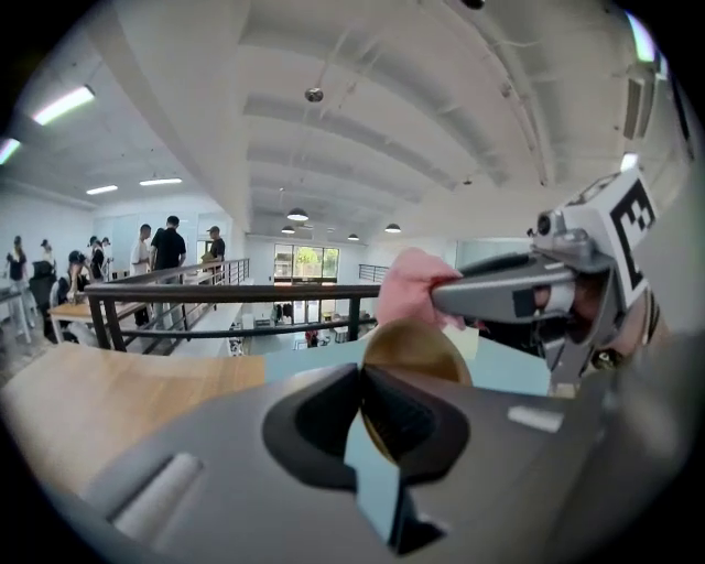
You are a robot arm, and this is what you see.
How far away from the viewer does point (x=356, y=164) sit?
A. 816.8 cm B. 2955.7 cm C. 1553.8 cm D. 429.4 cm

D. 429.4 cm

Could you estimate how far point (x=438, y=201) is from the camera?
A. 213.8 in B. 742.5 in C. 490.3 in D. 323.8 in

A. 213.8 in

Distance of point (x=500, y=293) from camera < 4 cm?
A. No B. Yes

A. No

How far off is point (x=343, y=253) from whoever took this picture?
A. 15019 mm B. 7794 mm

B. 7794 mm

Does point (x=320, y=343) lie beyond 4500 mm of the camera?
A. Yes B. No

A. Yes

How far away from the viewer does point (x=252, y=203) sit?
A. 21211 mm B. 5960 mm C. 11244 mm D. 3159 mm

B. 5960 mm

